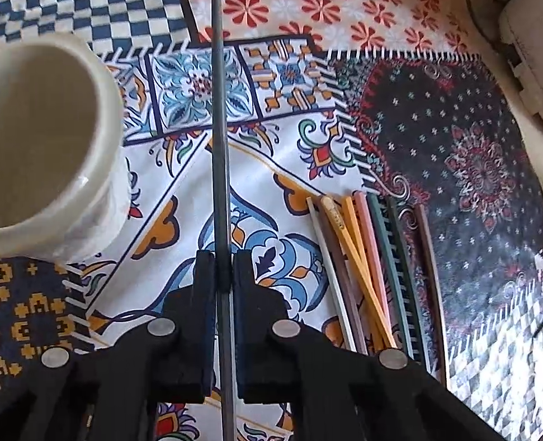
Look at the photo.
From the camera's viewpoint, the farther of the patterned tablecloth at (449, 127) and the cream ceramic cup at (19, 143) is the patterned tablecloth.
Comparing the thin grey chopstick at (220, 127) with point (5, 31), the nearer to the camera is the thin grey chopstick at (220, 127).
Between point (190, 327) and point (51, 80), the one that lies farther from the camera is point (51, 80).
Given point (287, 12) and point (252, 132), the farther one from the lens is point (287, 12).
Along the camera's viewing axis, point (500, 334) is 25.0 cm out.
